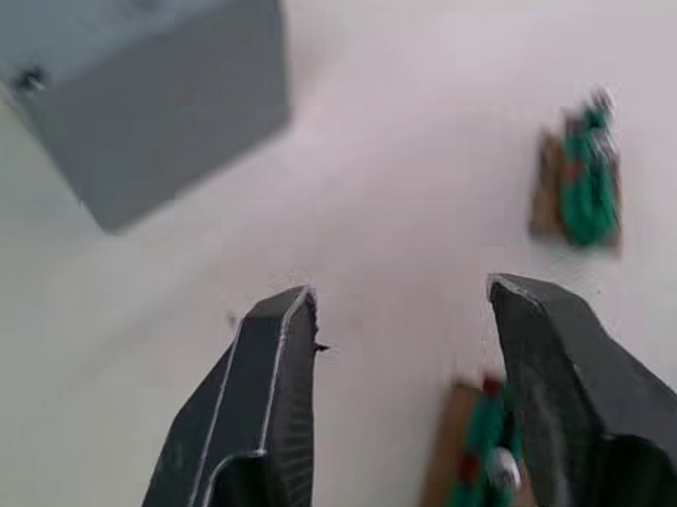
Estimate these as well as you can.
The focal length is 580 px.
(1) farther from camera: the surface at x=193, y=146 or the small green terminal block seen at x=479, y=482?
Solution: The surface at x=193, y=146
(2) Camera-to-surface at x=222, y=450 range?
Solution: 0.062 m
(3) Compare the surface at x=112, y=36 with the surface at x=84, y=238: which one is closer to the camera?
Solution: The surface at x=112, y=36
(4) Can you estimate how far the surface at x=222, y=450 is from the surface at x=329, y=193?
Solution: 0.117 m
